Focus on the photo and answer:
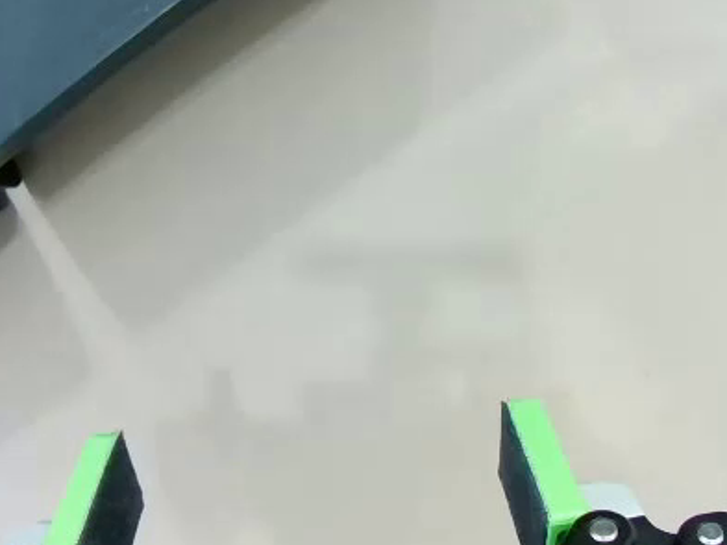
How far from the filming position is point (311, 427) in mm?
248

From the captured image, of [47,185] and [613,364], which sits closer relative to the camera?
[613,364]

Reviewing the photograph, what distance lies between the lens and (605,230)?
0.244 meters

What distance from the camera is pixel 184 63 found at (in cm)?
25.9

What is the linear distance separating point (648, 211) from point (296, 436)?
15.9 centimetres

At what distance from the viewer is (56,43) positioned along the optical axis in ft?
0.636

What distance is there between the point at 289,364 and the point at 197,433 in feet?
0.151

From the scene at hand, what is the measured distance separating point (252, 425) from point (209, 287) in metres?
0.056

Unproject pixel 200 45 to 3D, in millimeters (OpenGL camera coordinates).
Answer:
(-66, 93, -259)

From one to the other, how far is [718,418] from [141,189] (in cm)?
24.7

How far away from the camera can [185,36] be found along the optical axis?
0.260 meters

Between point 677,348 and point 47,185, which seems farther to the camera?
point 47,185

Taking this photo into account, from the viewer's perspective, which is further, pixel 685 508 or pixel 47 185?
pixel 47 185

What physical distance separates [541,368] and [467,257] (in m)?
0.050

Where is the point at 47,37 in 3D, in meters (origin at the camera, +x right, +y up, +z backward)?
(-0.102, 0.076, -0.193)

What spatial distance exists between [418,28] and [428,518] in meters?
0.189

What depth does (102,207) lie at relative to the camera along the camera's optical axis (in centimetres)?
25.9

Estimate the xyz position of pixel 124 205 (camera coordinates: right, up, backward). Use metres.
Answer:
(-0.096, 0.026, -0.258)

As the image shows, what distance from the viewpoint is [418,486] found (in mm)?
244

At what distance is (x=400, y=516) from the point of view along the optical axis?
244mm

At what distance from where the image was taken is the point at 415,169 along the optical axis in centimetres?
25.0
